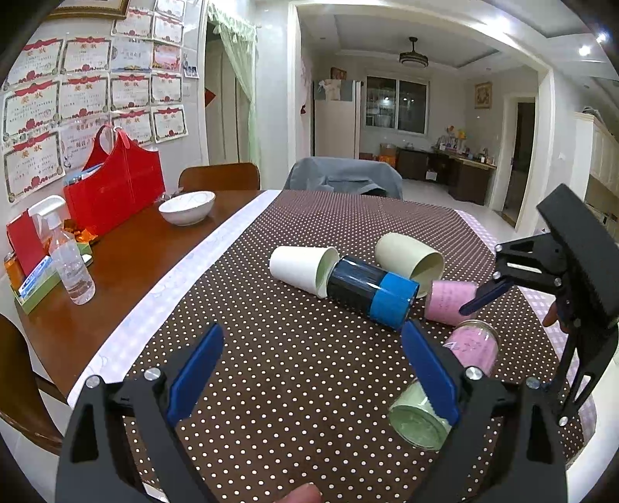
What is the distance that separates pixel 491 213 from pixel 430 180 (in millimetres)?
1538

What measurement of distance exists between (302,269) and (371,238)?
9.47 inches

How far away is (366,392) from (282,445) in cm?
9.8

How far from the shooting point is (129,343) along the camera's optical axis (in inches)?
9.43

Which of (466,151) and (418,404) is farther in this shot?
(466,151)

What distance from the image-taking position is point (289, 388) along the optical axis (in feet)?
0.706

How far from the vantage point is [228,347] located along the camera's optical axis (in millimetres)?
257

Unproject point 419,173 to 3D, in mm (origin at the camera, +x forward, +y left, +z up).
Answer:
(4070, -2117, 1678)

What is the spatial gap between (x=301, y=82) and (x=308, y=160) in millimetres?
1945

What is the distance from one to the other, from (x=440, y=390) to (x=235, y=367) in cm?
22.0

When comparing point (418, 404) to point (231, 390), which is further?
point (231, 390)

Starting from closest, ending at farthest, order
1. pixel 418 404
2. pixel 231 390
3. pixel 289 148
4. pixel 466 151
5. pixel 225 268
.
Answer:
pixel 418 404 → pixel 231 390 → pixel 225 268 → pixel 289 148 → pixel 466 151

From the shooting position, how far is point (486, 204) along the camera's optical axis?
309.0cm

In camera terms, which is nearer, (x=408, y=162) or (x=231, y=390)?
(x=231, y=390)

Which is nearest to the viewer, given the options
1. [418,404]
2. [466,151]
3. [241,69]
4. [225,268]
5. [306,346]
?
[418,404]

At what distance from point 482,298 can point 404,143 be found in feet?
16.320

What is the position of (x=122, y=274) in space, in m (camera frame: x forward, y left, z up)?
(0.373, 0.378, -0.030)

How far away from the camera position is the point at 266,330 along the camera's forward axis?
0.925 ft

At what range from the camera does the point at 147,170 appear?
0.707 meters

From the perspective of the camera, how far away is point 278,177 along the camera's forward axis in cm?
236.3

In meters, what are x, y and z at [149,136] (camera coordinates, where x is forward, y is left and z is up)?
(0.859, 0.784, 0.609)

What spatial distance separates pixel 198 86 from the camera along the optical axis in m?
1.097

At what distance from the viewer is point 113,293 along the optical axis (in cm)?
32.2
